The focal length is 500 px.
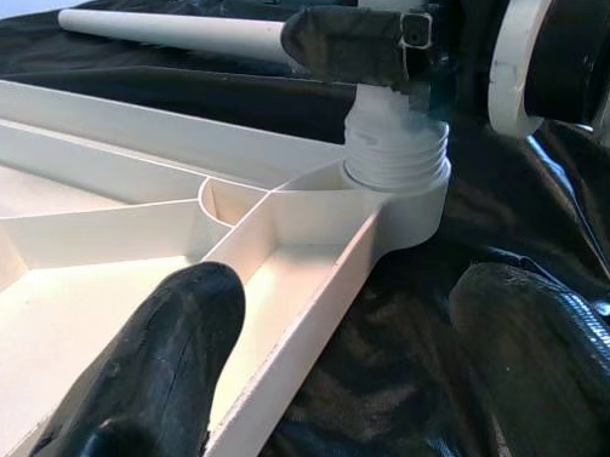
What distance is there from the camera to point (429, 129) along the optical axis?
21.9cm

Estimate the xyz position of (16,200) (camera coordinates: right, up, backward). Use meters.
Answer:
(-0.177, 0.017, -0.299)

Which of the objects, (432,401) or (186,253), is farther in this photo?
(186,253)

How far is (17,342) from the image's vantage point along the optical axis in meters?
0.212

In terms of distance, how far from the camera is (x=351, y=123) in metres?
0.232

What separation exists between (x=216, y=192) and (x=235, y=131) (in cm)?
4.9

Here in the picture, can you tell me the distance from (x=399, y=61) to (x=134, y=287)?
0.155 meters

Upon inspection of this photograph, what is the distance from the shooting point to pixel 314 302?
176 mm

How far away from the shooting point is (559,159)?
27.8 cm

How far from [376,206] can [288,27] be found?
0.087 m

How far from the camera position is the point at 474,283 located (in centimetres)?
9.4

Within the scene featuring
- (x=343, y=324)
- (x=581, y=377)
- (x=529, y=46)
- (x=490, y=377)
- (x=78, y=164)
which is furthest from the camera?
(x=78, y=164)

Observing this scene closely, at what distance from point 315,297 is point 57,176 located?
0.218 meters

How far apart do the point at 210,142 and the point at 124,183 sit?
0.056 meters

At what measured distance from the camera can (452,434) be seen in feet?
0.555

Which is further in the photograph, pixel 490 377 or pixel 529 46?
pixel 529 46

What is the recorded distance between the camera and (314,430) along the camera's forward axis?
0.171 meters

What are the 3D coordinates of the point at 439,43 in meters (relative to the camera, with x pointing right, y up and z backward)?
(0.048, 0.066, -0.173)

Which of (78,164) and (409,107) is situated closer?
(409,107)

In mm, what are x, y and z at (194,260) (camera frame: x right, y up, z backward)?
(-55, -16, -245)

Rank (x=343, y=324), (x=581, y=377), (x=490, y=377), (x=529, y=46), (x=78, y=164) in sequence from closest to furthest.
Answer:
(x=581, y=377), (x=490, y=377), (x=529, y=46), (x=343, y=324), (x=78, y=164)

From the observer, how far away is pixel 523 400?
0.077 meters

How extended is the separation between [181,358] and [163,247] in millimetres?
183
